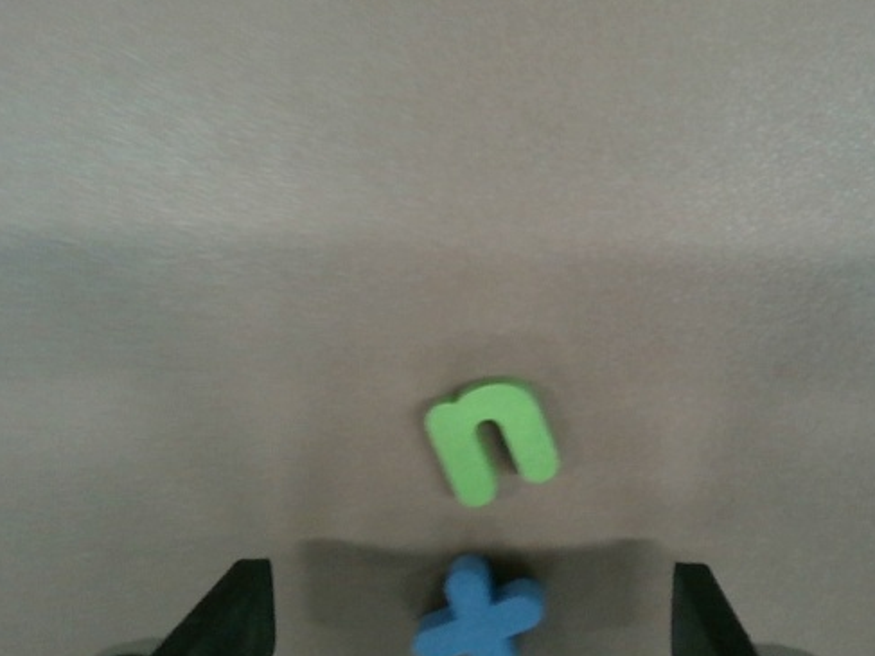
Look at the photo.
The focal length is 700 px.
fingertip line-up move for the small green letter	right 8 millimetres / up 51 millimetres
